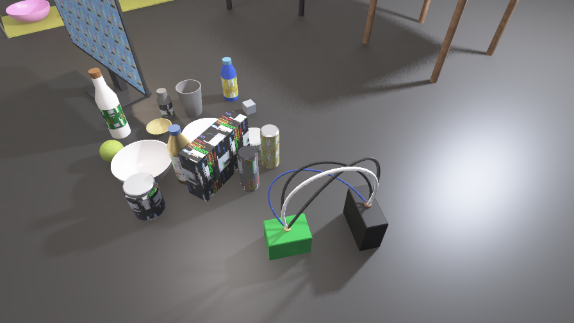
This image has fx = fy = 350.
the monitor @ (106,45) compared to the spot at pixel (176,165), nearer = spot at pixel (176,165)
the spot at pixel (233,93) compared to the can @ (270,146), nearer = can @ (270,146)
the spot at pixel (205,198) compared to the bottle @ (164,104), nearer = spot at pixel (205,198)
the spot at pixel (263,156) compared to the spot at pixel (232,89), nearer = spot at pixel (263,156)
the spot at pixel (331,130) compared to the spot at pixel (239,69), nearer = spot at pixel (331,130)
